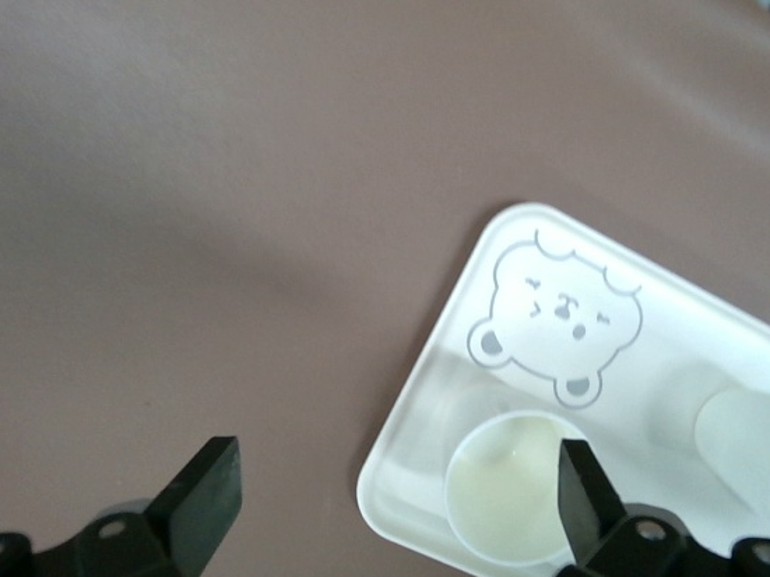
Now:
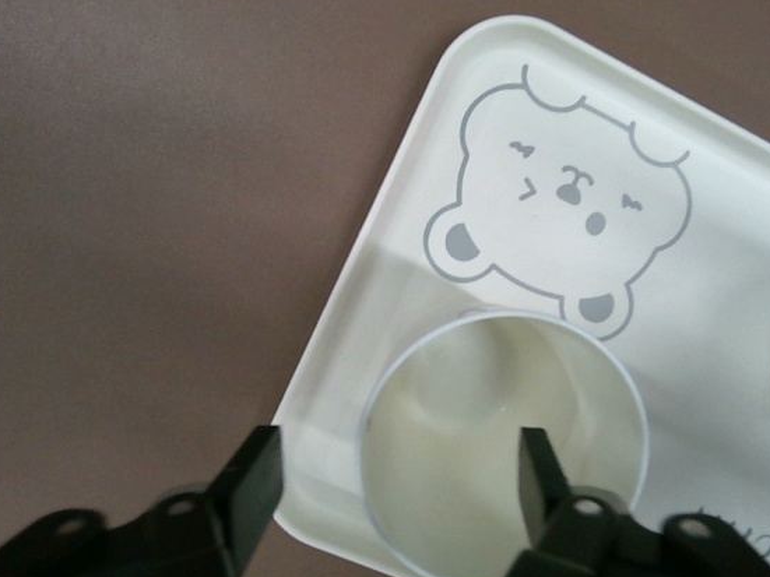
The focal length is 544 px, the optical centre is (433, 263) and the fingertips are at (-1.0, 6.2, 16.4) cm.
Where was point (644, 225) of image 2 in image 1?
[611, 333]
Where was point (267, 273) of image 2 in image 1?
[365, 359]
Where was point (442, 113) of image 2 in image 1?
[483, 261]
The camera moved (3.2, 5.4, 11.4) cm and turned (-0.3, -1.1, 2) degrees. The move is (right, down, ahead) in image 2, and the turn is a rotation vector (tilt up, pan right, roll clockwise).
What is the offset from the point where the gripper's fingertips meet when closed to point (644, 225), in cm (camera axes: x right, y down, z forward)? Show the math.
In image 1: (611, 333)
Lens distortion: small
With the camera's turn undone = (611, 333) rotated by (0.3, 1.1, -2) degrees = (625, 324)
Parallax in y = 324 - 225 = 99 px
Pixels from centre = 324 - 263 = 61 px
Depth = (focal length * move down - pixels from centre * move ahead) / parallax = (544 * 5.4 - 61 * 11.4) / 99 = (2937.6 - 695.4) / 99 = 2242.2 / 99 = 22.6 cm
Right of the camera = (x - centre x) * depth / focal length = (644 - 433) * 22.6 / 544 = 8.8 cm
Down from the camera = (y - centre y) * depth / focal length = (225 - 263) * 22.6 / 544 = -1.6 cm
From the fingertips = (right, down, depth) - fingertips = (8.8, -1.6, 22.6) - (-1.0, 6.2, 16.4) = (9.8, -7.8, 6.2) cm
Would closing now pinch that exact spot? no
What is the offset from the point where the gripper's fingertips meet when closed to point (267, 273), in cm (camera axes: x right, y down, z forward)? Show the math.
In image 1: (365, 359)
Lens distortion: small
With the camera's turn undone = (365, 359) rotated by (0.3, 1.1, -2) degrees = (379, 358)
Parallax in x = 379 - 267 = 112 px
Pixels from centre = 379 - 433 = -54 px
Depth = (focal length * move right - pixels from centre * move ahead) / parallax = (544 * 3.2 - (-54) * 11.4) / 112 = (1740.8 - (-615.6)) / 112 = 2356.4 / 112 = 21.0 cm
Right of the camera = (x - centre x) * depth / focal length = (267 - 433) * 21.0 / 544 = -6.4 cm
Down from the camera = (y - centre y) * depth / focal length = (273 - 263) * 21.0 / 544 = 0.4 cm
From the fingertips = (right, down, depth) - fingertips = (-6.4, 0.4, 21.0) - (-1.0, 6.2, 16.4) = (-5.4, -5.8, 4.6) cm
Would closing now pinch that exact spot? no
